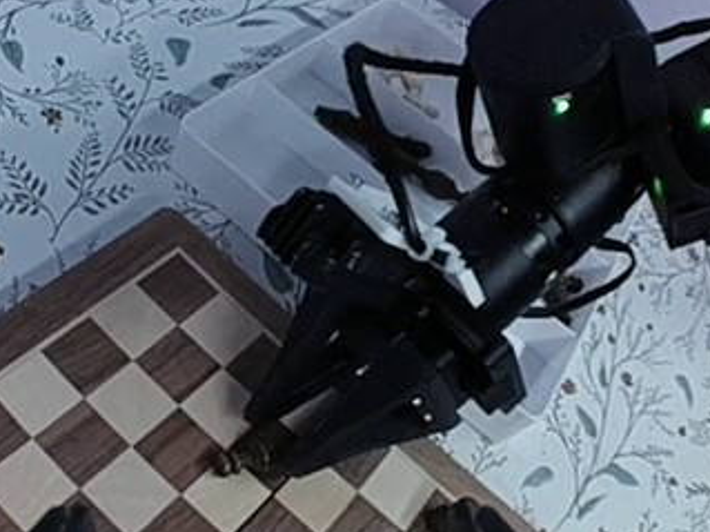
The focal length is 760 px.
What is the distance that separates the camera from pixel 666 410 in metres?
0.500

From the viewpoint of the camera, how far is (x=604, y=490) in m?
0.438

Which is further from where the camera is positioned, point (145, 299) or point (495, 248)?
point (145, 299)

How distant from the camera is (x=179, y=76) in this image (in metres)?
0.490

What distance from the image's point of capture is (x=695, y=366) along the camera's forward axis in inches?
21.26

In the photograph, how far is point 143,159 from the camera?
437mm

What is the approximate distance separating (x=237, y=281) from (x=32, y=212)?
0.119m

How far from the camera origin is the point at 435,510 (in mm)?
352

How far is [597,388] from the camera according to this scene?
1.590 feet

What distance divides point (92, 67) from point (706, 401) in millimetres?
494

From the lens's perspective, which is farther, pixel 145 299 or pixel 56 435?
pixel 145 299

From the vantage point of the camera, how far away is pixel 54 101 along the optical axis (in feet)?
1.424

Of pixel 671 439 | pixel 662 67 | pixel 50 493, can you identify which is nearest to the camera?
pixel 50 493

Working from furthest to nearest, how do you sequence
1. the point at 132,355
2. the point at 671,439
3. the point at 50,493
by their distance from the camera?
the point at 671,439 > the point at 132,355 > the point at 50,493

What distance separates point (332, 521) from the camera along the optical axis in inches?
13.08

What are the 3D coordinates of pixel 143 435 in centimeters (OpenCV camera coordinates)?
(-9.0, 7.6, 31.9)

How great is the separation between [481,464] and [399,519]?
0.085 m

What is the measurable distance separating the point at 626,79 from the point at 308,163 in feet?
0.822

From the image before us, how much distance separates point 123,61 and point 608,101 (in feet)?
1.087

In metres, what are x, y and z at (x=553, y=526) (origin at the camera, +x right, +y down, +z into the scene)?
(0.114, 0.149, 0.409)

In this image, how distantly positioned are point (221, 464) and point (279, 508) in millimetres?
32

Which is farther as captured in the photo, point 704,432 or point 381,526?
point 704,432

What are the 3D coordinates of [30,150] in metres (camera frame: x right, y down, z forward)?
(-0.187, -0.064, 0.406)
